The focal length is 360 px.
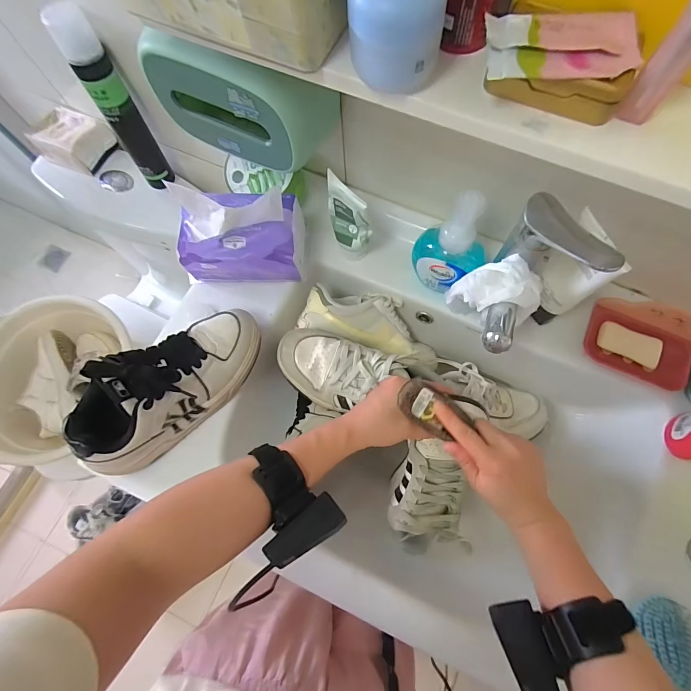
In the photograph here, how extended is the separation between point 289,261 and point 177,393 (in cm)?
20.9

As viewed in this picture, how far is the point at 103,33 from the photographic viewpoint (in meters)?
0.536

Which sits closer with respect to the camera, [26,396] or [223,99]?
[223,99]

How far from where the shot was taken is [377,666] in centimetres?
44.9

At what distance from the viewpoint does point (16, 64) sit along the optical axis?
0.686 metres

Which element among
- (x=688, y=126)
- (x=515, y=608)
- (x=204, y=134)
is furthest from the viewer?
(x=204, y=134)

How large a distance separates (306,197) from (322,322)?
0.200 meters

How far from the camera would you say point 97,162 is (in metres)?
0.745

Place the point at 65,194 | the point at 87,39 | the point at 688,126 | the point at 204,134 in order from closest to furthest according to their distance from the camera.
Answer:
1. the point at 688,126
2. the point at 204,134
3. the point at 87,39
4. the point at 65,194

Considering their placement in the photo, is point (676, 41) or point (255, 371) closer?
point (676, 41)

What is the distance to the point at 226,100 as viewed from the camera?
380 millimetres

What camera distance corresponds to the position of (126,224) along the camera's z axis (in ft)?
3.006

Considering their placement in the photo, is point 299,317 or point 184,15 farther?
point 299,317

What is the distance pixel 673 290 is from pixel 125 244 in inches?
44.07

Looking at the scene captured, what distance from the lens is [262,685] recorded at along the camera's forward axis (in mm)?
348

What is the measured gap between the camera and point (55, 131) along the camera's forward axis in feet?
2.334

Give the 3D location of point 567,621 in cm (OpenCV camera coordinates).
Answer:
(17.6, 21.8, 26.6)

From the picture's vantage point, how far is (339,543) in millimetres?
534

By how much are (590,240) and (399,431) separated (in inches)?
10.05

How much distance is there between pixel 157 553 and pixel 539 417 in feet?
1.727

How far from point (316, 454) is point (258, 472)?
0.054 metres

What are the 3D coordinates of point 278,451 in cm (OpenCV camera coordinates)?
(-6.0, 9.7, 32.8)

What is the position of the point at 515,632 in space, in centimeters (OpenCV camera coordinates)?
(14.1, 23.7, 28.1)
